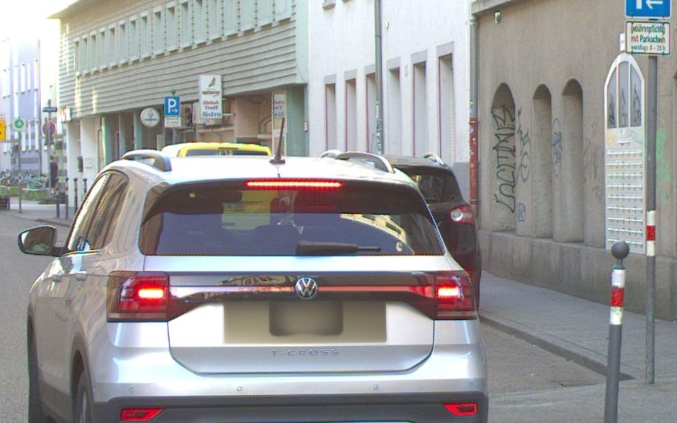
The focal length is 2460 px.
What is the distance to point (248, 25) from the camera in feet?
184

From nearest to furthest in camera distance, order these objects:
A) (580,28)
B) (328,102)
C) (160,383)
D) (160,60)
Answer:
(160,383) < (580,28) < (328,102) < (160,60)

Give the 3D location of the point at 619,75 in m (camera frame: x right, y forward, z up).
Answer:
(2.95, 25.72, 1.41)

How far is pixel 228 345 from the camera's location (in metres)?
9.96

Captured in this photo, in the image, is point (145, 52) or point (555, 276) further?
point (145, 52)

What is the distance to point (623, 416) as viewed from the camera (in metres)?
14.1

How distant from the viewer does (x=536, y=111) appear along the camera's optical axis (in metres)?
32.1

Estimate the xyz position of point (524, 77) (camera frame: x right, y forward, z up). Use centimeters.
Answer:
(238, 3136, 170)

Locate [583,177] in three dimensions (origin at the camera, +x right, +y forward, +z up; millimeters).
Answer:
(2768, 27758, 379)

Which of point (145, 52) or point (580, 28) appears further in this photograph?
point (145, 52)

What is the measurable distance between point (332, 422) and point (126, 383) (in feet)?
2.78

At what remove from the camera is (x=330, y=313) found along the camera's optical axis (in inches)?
394

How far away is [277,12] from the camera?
52348mm

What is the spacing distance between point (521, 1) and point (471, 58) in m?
4.42

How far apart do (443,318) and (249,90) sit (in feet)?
151

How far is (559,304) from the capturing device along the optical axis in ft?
81.2

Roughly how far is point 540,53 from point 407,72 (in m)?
10.2

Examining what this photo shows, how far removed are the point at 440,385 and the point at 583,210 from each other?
17.9 metres

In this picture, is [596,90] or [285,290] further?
[596,90]

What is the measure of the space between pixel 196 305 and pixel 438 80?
2806 cm

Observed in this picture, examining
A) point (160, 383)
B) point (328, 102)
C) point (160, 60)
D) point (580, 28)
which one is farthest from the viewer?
point (160, 60)

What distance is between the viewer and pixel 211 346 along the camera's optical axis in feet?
32.6

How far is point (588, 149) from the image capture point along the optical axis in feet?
90.4
